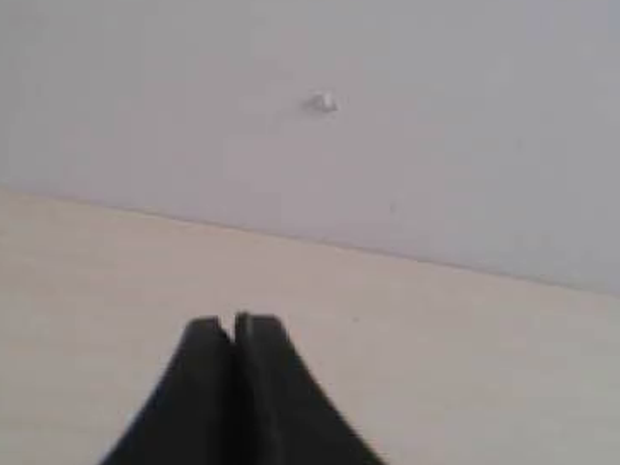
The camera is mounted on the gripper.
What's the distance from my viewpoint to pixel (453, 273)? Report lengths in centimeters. 75.0 centimeters from the camera.
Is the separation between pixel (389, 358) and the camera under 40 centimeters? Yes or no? No.
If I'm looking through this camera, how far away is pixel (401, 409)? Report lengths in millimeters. 543 millimeters from the camera.
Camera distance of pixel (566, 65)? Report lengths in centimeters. Pixel (566, 65) sits about 68.9 centimeters away.
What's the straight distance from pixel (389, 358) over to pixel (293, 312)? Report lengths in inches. approx 2.9 inches
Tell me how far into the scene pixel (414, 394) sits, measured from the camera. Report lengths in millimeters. It's roughly 563 millimeters from the lens.
